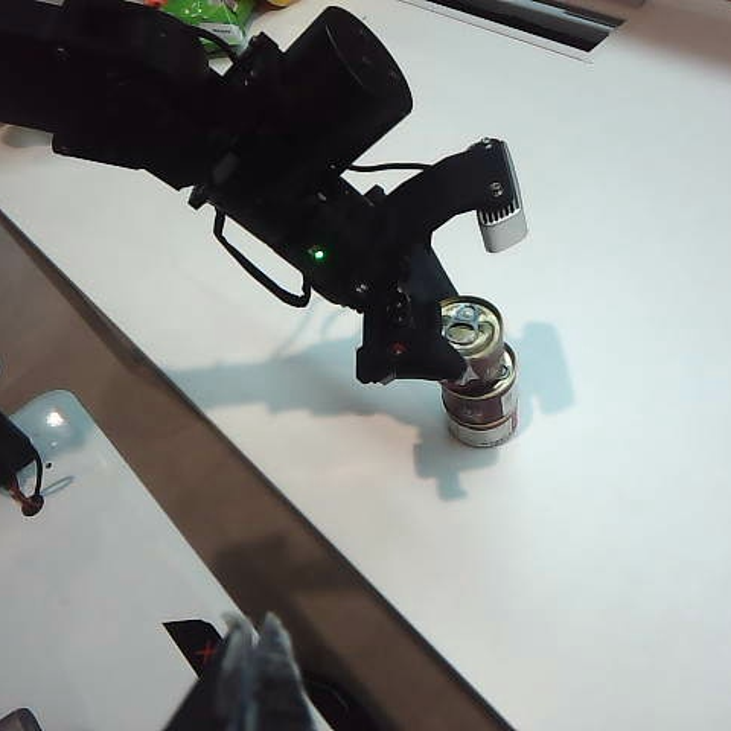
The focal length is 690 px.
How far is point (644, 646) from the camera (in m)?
0.423
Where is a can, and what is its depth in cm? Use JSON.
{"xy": [471, 320], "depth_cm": 44.4}
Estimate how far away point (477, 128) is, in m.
0.725
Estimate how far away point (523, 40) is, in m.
0.790
